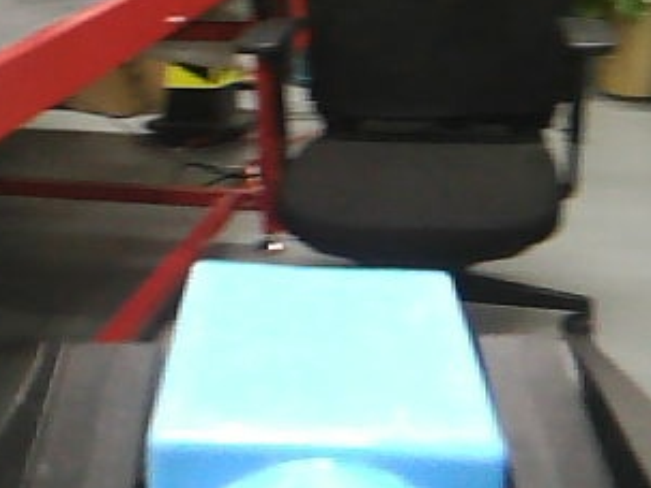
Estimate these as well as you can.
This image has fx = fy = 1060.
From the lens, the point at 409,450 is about 9 centimetres away.
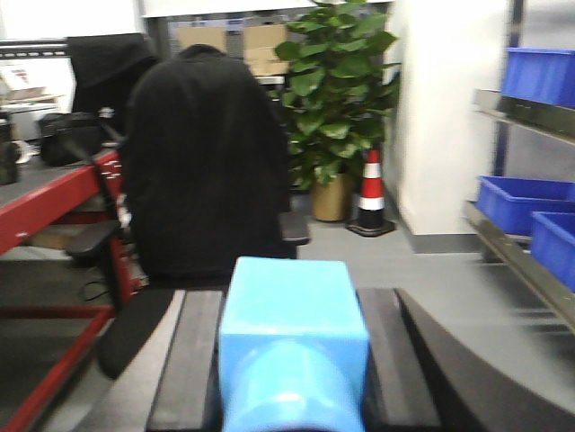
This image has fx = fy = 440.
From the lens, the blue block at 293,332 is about 9 centimetres away.
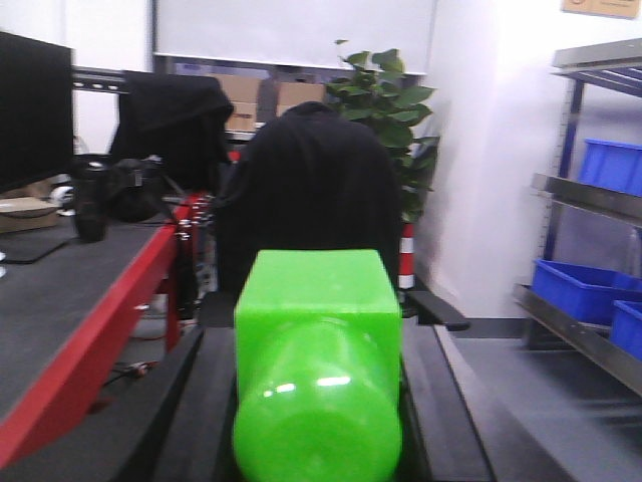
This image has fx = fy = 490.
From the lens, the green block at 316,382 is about 8 centimetres away.
